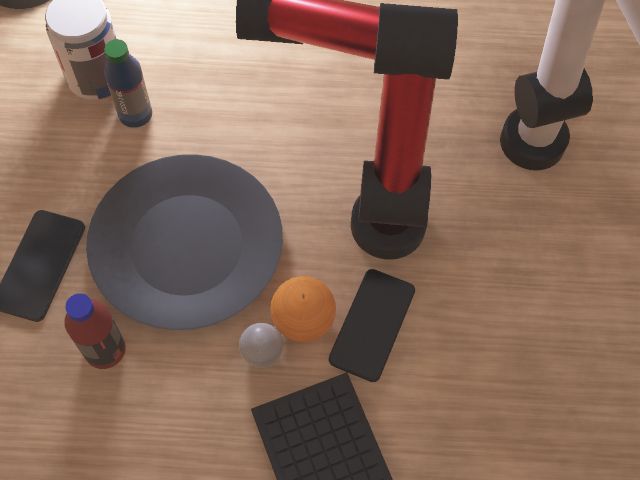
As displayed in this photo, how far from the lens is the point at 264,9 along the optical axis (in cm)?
113.0

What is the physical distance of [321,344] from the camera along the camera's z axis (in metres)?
1.161

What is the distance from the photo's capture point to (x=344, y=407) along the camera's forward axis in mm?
1107

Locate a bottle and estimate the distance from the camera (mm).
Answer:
(94,331), 1041 mm

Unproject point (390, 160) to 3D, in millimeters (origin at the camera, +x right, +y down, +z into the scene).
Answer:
(86, -97, 1086)

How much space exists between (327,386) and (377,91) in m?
0.469

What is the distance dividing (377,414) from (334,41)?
1.522 ft

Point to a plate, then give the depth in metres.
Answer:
(184, 242), 1.217 metres

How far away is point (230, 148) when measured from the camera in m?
1.290

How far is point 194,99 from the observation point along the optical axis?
132.6 cm

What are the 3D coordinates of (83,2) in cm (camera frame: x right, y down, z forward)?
(-32.4, -32.5, 121.9)

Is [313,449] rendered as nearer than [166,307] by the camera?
Yes

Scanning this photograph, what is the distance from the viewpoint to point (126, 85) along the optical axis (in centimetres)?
121.1

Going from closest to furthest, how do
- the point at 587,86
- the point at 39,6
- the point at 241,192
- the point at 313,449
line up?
the point at 313,449, the point at 587,86, the point at 241,192, the point at 39,6

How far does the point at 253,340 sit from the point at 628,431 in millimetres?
484

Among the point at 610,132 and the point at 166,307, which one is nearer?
the point at 166,307

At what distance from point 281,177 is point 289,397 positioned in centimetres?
32.6

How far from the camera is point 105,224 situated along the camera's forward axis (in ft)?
3.981

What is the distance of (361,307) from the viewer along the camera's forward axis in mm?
1176
